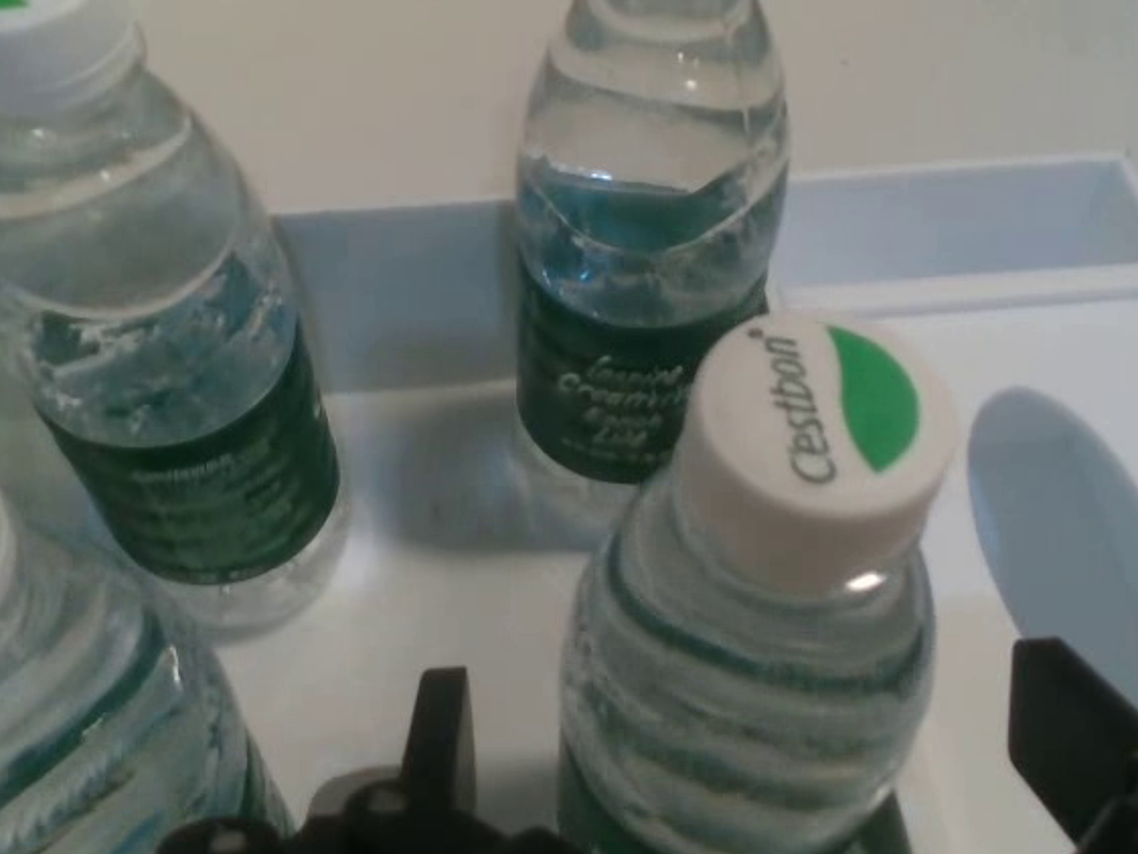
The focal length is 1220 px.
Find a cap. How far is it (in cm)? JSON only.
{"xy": [819, 440], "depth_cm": 14.4}
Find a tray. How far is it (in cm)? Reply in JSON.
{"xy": [1043, 247], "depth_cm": 34.6}
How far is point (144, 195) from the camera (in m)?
0.220
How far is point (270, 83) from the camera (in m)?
0.473
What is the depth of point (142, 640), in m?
0.180
